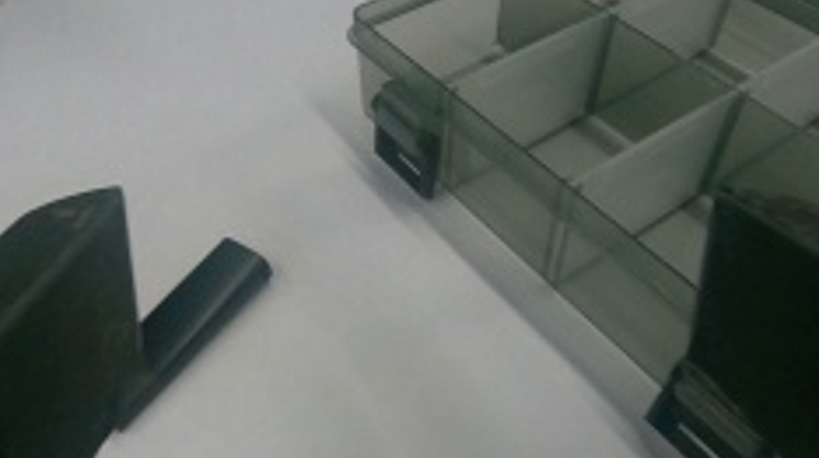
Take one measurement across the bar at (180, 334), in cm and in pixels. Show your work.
Real size: about 1.7 cm
Endpoints: (156, 311), (199, 352)
Apparent size = sqrt((199 - 156)^2 + (352 - 311)^2) = 59 px
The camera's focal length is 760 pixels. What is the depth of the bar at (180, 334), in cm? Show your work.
Distance = focal length * real size / apparent size = 760 * 1.7 / 59 = 21.9 cm
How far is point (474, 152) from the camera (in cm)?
21.1
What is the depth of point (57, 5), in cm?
32.5
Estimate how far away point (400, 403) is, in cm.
19.5
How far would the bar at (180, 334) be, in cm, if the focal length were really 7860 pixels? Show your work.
Distance = focal length * real size / apparent size = 7860 * 1.7 / 59 = 226.5 cm
